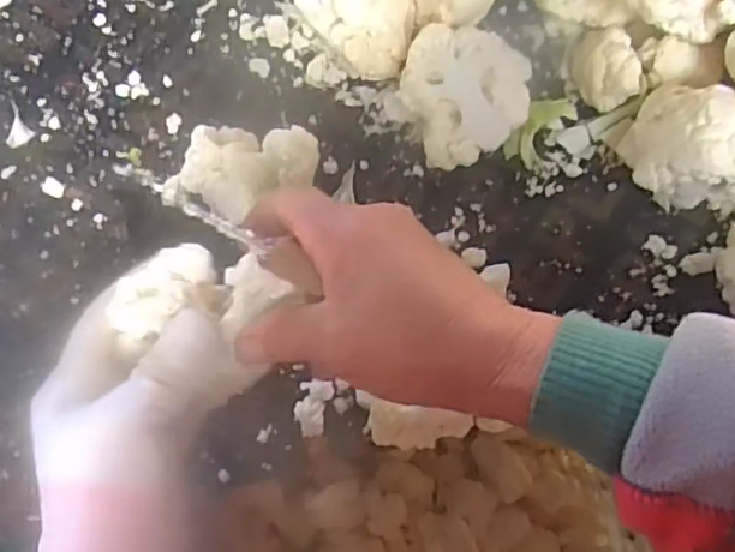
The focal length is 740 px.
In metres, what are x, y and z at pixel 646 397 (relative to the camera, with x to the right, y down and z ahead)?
(0.094, 0.041, 0.250)

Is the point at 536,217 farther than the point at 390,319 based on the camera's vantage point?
Yes

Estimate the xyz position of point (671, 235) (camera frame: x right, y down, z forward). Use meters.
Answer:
(0.170, -0.022, 0.413)

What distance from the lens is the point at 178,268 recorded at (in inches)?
12.77

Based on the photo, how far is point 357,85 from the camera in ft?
1.408

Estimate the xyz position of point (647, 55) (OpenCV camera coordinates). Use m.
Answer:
(0.153, -0.120, 0.404)

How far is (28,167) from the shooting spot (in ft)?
1.405

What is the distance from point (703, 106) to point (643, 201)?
6.8 cm

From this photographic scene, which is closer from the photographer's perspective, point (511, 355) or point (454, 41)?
point (511, 355)

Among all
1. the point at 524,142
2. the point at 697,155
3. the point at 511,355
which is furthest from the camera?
the point at 524,142

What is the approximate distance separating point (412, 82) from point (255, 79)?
0.324 ft

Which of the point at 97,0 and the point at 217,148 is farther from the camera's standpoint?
the point at 97,0

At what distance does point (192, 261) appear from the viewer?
33.0 centimetres

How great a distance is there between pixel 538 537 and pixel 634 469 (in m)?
0.332

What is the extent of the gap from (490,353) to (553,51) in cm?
23.9

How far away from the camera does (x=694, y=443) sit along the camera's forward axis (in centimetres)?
24.1

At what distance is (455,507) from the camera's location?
552mm

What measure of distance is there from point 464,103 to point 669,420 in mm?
206

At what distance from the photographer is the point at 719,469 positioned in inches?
9.40

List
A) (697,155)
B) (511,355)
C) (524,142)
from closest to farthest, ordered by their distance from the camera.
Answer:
(511,355)
(697,155)
(524,142)

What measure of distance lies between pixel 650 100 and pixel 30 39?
1.184ft

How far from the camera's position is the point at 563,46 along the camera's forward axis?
1.417 feet

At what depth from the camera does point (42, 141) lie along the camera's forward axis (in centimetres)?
43.1
